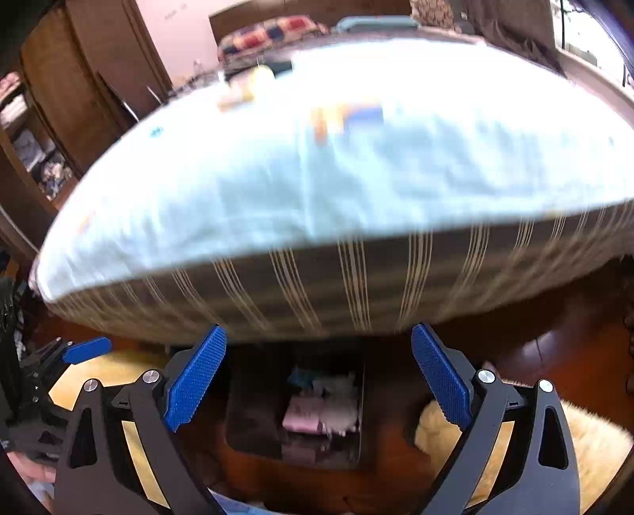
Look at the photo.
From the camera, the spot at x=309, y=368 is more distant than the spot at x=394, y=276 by 30 centimetres.
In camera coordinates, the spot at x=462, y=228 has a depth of 11 centimetres.
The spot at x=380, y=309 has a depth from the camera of 17 centimetres.
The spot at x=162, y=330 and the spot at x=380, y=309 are 23 centimetres apart.
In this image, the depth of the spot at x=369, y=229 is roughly 12 centimetres.
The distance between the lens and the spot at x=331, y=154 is 12 centimetres.
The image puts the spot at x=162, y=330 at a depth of 23 centimetres.
